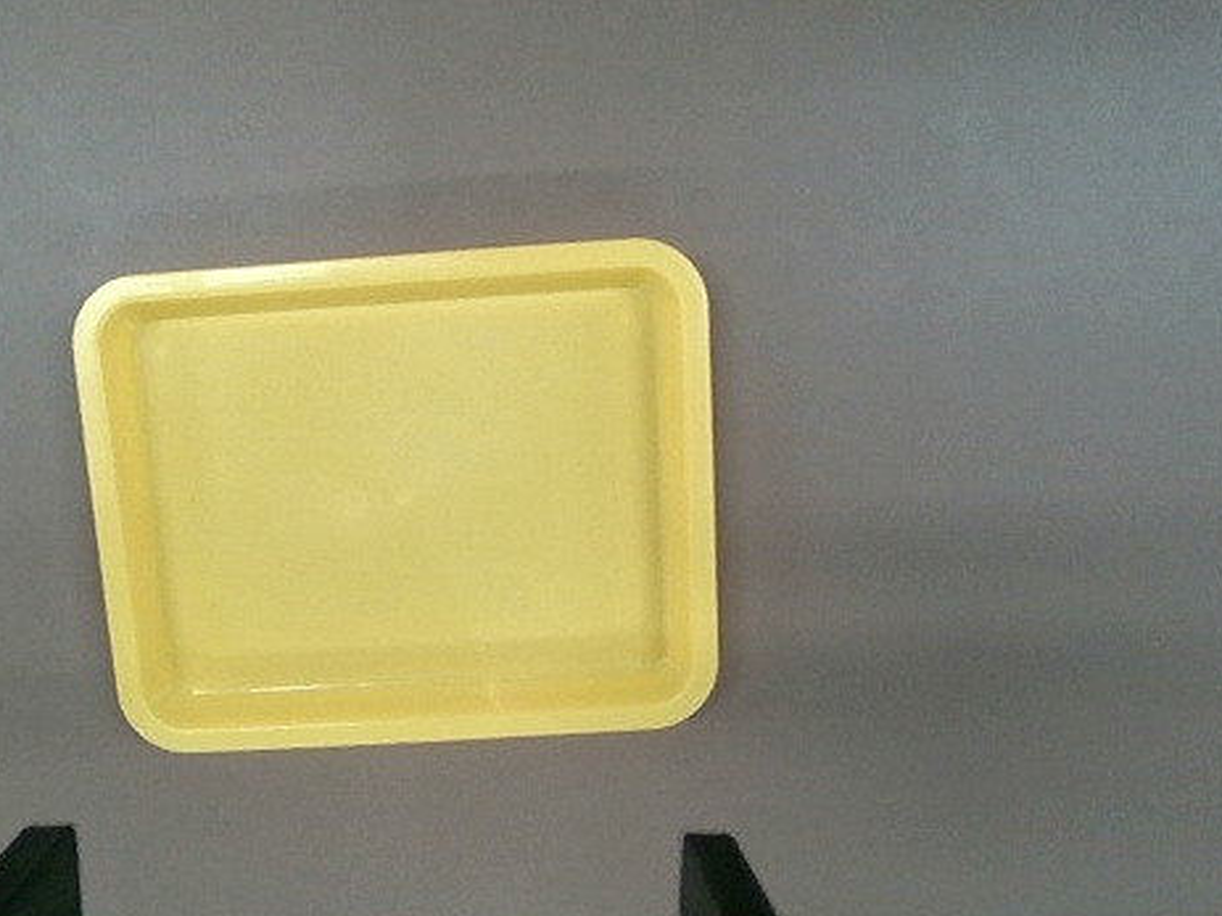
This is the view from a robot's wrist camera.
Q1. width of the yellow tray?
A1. about 33.4 centimeters

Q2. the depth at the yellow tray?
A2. about 57.4 centimeters

